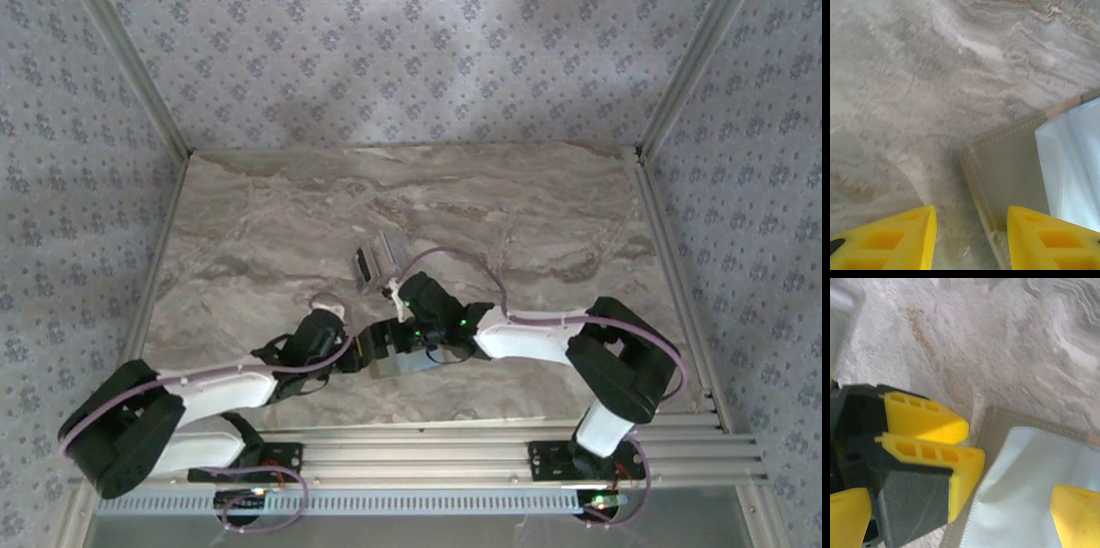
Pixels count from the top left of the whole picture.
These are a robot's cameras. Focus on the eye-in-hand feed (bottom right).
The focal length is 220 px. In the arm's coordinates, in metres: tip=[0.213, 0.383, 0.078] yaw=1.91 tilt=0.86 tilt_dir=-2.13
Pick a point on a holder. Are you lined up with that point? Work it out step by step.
Holder: pixel (1041, 497)
Where the gripper would land, going straight down: (1001, 485)
Error right in the image ≈ 0.020 m
Error up in the image ≈ -0.006 m
Image right, in the arm's axes = (cos(yaw), sin(yaw)) = (cos(1.91), sin(1.91)) = (-0.333, 0.943)
Image up, in the arm's axes = (-sin(yaw), cos(yaw)) = (-0.943, -0.333)
Move = error right × image right + error up × image up = 0.020 × (-0.333, 0.943) + (-0.006) × (-0.943, -0.333) = (-0.001, 0.021) m
Target = tip + move = (0.213, 0.383) + (-0.001, 0.021) = (0.212, 0.404) m
Length of the move = √((-0.001)² + 0.021²) = 0.021 m
Lined up (within 0.02 m)? 0.021 ≥ 0.02, so no
